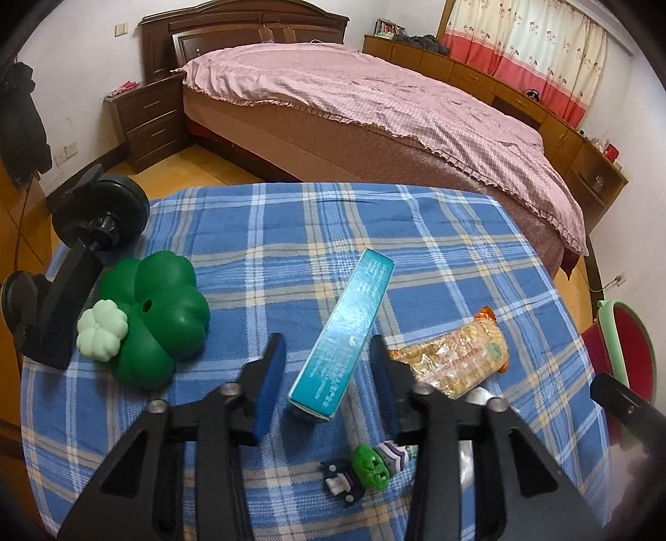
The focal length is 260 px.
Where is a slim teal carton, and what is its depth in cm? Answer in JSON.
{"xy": [317, 389], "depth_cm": 9.0}
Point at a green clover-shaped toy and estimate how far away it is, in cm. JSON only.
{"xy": [160, 299], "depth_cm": 12.5}
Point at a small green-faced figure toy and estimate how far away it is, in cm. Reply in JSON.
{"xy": [371, 468], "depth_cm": 9.7}
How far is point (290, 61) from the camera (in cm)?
108.1
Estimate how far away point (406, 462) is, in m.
0.103
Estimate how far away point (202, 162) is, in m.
1.180
